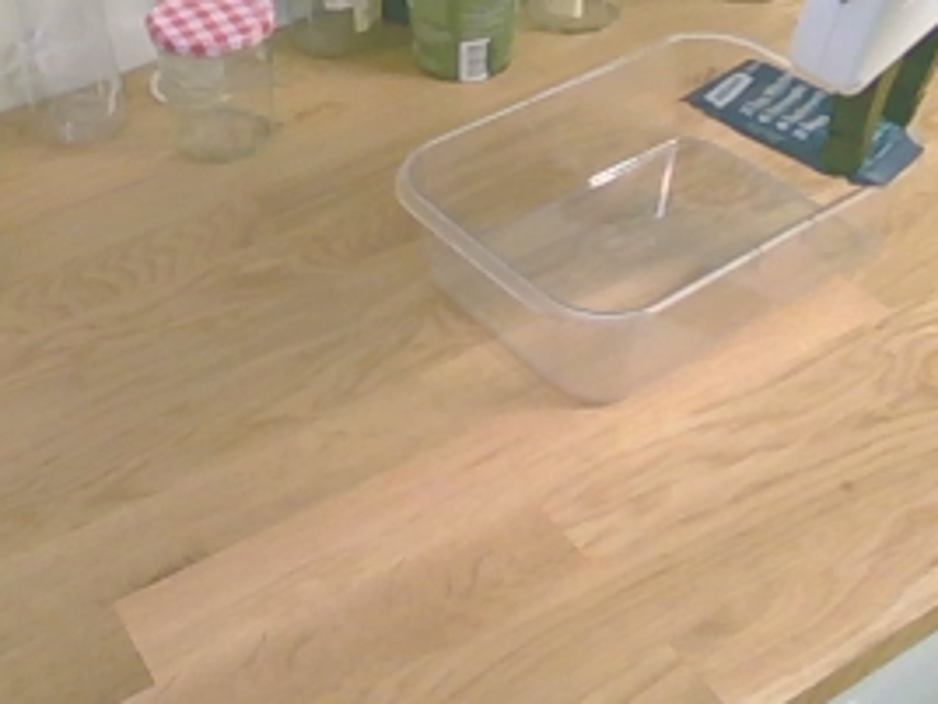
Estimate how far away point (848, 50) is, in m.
0.602
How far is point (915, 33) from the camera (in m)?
0.635
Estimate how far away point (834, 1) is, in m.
0.598
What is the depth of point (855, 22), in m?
0.594
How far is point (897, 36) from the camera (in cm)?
62.0
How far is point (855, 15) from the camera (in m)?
0.593
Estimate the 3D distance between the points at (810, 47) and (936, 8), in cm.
7.5
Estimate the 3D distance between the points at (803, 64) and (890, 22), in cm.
4.0
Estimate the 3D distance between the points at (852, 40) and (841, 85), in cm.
2.3
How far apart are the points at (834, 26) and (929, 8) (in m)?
0.064
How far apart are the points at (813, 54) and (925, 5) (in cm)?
6.1
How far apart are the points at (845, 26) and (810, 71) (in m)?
0.030
